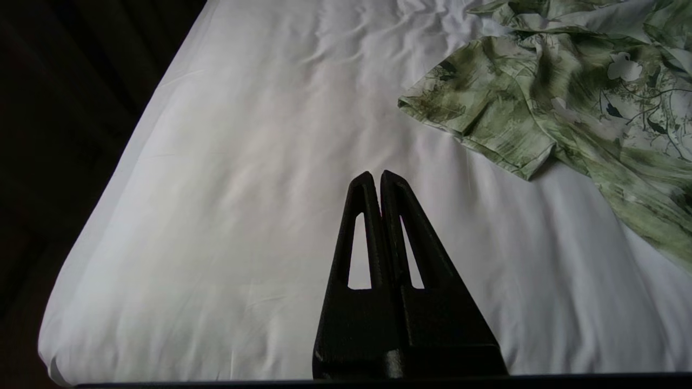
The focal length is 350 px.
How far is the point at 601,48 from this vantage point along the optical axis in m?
0.454

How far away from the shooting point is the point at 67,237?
1157 mm

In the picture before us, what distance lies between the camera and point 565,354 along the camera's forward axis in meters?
0.263

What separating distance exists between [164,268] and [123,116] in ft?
4.620

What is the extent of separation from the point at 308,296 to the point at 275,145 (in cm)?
17.9

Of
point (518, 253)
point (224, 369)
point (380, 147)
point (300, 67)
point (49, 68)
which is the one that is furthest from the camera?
point (49, 68)

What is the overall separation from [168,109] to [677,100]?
22.48 inches

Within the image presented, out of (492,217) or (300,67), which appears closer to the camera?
(492,217)

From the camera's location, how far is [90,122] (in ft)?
3.951

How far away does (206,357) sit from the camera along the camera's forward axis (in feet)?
0.859

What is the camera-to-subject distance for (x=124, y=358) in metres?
0.263

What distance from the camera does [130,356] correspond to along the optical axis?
26.3cm

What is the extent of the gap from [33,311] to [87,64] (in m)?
0.814

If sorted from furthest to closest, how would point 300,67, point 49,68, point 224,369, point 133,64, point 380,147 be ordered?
point 133,64 → point 49,68 → point 300,67 → point 380,147 → point 224,369

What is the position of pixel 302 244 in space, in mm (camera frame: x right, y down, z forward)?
(-38, 41, 315)

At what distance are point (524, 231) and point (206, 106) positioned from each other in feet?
1.238

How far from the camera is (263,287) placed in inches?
11.45

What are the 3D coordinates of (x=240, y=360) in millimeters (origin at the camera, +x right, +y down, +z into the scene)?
(-78, 121, 260)

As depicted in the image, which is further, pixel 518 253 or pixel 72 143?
pixel 72 143

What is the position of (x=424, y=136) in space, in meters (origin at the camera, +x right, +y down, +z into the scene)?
(0.092, -0.071, 0.408)

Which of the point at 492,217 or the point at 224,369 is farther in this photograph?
the point at 492,217

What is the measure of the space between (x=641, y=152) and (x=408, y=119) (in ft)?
0.816

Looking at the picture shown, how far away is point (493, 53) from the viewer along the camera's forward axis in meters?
0.502
